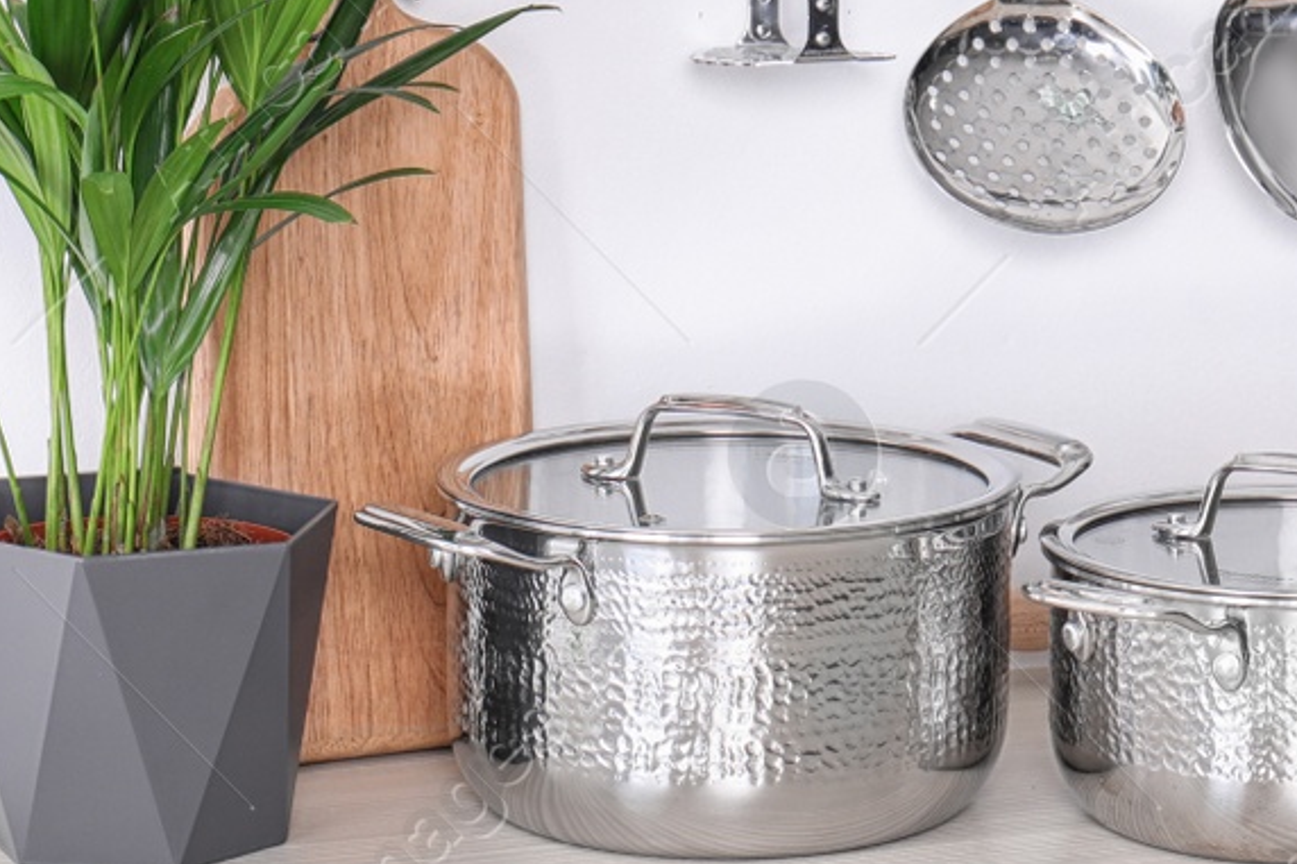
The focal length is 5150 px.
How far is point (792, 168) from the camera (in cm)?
196.0
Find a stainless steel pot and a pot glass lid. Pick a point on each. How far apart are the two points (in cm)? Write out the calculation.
Stainless steel pot: pixel (733, 624), depth ≈ 175.6 cm
Pot glass lid: pixel (724, 470), depth ≈ 186.5 cm
Offset in the image plane ≈ 4.5 cm
Depth offset = 186.5 - 175.6 = 10.9 cm
Total distance = √(offset in the image plane² + depth offset²) = √(4.5² + 10.9²) = 11.8 cm
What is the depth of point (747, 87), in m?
1.955
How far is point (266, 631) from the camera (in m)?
1.744
